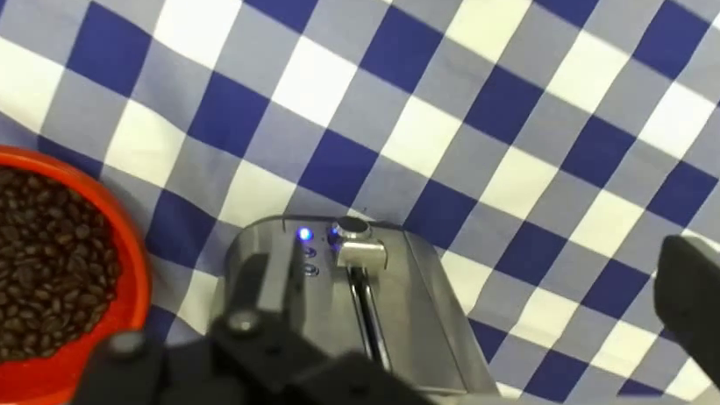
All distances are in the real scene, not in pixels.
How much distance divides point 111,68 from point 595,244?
356 millimetres

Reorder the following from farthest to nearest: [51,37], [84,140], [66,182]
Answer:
[84,140] > [51,37] > [66,182]

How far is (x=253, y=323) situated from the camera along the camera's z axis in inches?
4.51

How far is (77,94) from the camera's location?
388 millimetres

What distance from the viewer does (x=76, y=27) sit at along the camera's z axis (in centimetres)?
37.3

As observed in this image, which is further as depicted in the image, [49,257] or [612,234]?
[612,234]

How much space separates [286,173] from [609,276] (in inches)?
10.23

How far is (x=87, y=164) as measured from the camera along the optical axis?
0.401m

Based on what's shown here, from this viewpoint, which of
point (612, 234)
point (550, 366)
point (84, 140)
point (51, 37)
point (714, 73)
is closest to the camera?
point (51, 37)

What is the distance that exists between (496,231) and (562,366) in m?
0.140

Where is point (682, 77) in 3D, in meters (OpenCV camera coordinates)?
(0.221, -0.086, 0.440)

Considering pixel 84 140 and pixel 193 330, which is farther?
pixel 193 330

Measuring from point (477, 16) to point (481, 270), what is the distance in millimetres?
183

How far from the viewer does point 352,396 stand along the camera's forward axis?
0.298ft

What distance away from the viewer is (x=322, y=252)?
1.282 ft

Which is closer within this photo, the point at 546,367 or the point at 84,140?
the point at 84,140

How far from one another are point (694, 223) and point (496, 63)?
0.680 feet

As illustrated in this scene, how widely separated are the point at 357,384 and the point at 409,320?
258 mm

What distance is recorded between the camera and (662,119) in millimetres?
450

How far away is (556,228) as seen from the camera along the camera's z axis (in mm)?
470

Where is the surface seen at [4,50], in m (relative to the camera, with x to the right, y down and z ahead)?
(-0.207, -0.089, 0.372)

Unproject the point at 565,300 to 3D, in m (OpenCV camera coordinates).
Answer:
(0.157, 0.075, 0.496)

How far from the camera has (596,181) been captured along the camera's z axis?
0.461 metres
